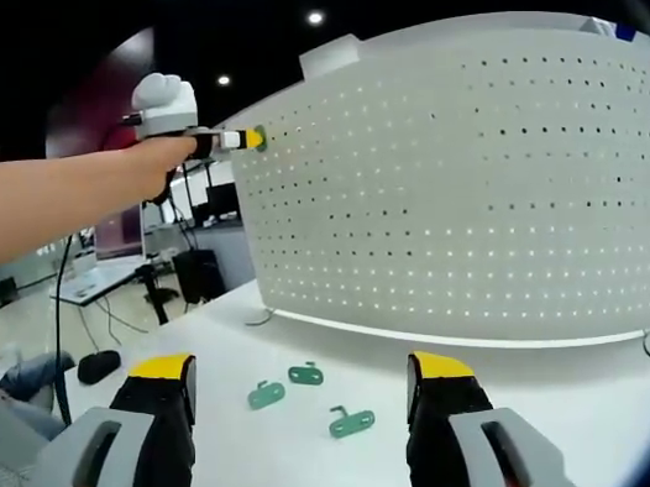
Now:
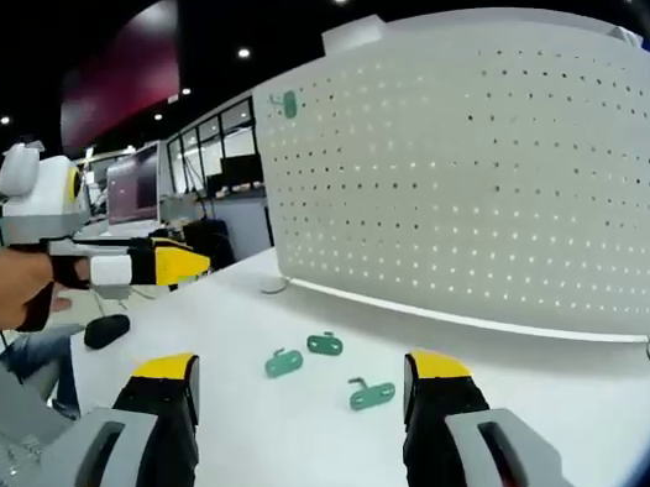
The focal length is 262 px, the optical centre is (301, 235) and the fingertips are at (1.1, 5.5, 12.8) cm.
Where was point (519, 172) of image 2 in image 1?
[509, 188]
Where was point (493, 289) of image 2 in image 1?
[486, 309]
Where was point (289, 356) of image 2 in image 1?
[271, 388]
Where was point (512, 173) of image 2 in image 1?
[501, 190]
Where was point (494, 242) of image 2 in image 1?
[485, 262]
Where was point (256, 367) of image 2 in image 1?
[240, 399]
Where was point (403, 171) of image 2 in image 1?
[386, 196]
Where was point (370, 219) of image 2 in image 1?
[350, 247]
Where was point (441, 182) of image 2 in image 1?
[429, 205]
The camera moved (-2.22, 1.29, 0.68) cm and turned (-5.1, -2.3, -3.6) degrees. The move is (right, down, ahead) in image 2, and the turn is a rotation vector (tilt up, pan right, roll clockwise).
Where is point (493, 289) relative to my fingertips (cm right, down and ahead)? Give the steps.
Same point in image 1: (486, 309)
Lens distortion: too large to triangulate
Depth by eye: about 25.0 cm
Right of the camera: about 23.4 cm
Down from the camera: about 6.7 cm
From the fingertips = (right, down, depth) - fingertips = (23.4, 6.7, 25.0) - (1.1, 5.5, 12.8) = (22.3, 1.2, 12.2) cm
Between the fingers? no
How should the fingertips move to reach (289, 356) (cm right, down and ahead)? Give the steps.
Same point in image 1: (271, 388)
Lens distortion: too large to triangulate
Depth by eye: about 26.6 cm
Right of the camera: about -1.3 cm
Down from the camera: about 13.4 cm
From the fingertips = (right, down, depth) - fingertips = (-1.3, 13.4, 26.6) - (1.1, 5.5, 12.8) = (-2.4, 7.9, 13.8) cm
Between the fingers? no
